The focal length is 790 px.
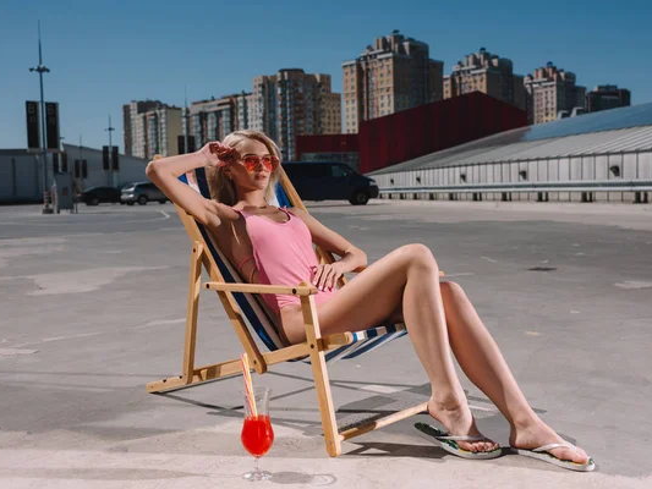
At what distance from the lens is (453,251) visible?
11.7m

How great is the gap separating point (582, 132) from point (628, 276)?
2679cm

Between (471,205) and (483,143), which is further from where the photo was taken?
(483,143)

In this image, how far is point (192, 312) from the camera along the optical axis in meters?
4.03

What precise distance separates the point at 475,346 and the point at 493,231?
12618mm

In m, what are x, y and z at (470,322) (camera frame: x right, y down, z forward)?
(0.61, 0.33, 3.30)

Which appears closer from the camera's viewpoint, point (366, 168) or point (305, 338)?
point (305, 338)

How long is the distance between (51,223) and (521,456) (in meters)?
23.6

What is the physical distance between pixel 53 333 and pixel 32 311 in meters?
1.21

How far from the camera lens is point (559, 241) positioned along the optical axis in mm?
12911

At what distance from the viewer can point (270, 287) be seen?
3398 mm

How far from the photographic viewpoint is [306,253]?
3972mm

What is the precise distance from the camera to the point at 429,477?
287 centimetres

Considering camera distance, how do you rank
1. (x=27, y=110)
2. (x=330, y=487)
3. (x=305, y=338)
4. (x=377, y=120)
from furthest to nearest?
(x=377, y=120), (x=27, y=110), (x=305, y=338), (x=330, y=487)

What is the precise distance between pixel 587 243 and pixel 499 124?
42.0 meters

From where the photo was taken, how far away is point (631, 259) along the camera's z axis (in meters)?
9.99

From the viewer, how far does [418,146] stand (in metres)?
52.1

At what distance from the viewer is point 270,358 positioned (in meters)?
3.61

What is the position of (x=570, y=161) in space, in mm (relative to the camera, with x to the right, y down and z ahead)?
(8468, -2858, 27172)

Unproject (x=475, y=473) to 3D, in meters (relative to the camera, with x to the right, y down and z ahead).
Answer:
(0.55, 0.85, 2.90)

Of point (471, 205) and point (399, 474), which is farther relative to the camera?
point (471, 205)

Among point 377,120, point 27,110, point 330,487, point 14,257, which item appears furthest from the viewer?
point 377,120

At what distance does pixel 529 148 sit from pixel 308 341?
3220cm
